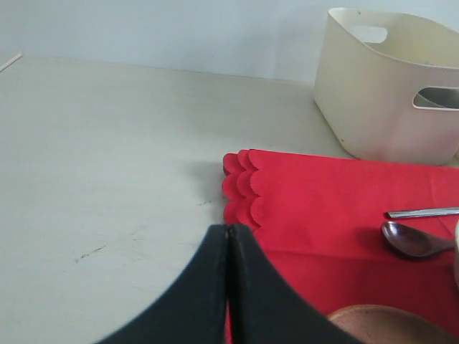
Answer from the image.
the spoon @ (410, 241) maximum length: 6.0 cm
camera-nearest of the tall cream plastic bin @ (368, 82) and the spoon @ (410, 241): the spoon
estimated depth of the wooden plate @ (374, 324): 27.7 cm
